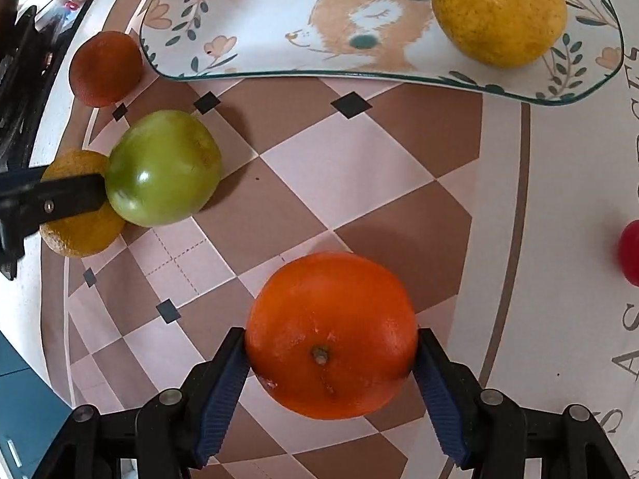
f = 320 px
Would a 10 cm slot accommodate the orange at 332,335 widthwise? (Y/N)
Y
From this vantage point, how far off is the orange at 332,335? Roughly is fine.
9 cm
